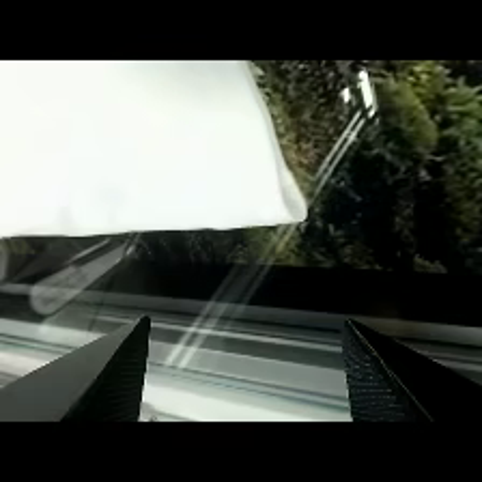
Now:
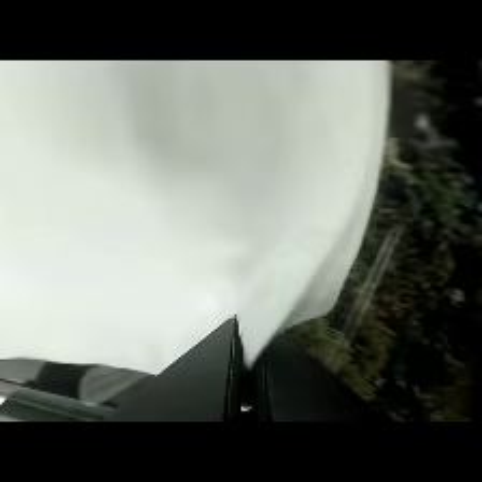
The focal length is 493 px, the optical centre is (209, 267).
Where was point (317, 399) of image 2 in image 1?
on the gripper
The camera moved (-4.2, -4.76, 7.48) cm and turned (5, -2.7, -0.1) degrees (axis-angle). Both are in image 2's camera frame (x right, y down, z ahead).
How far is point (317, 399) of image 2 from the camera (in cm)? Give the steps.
In image 1: it moves with the camera, so can't triangulate
Depth by eye ≈ 11.3 cm
